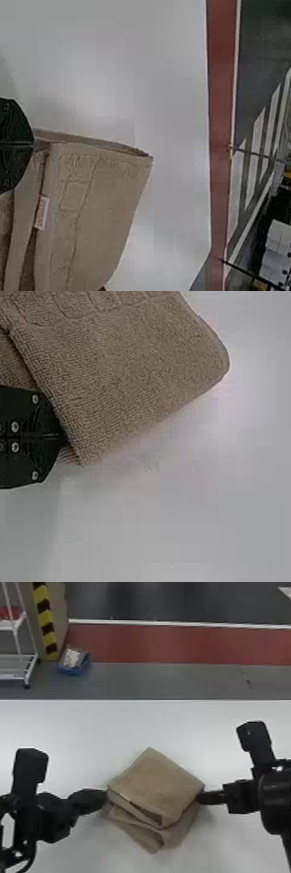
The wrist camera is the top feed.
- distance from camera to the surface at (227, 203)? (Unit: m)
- 4.176 m
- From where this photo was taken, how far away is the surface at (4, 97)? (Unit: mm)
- 199 mm
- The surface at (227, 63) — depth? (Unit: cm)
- 277.7 cm
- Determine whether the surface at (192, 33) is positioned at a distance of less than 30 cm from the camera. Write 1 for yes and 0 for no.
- 0
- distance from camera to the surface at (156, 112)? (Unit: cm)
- 39.0 cm
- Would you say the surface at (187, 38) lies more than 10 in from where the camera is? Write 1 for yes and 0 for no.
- 1
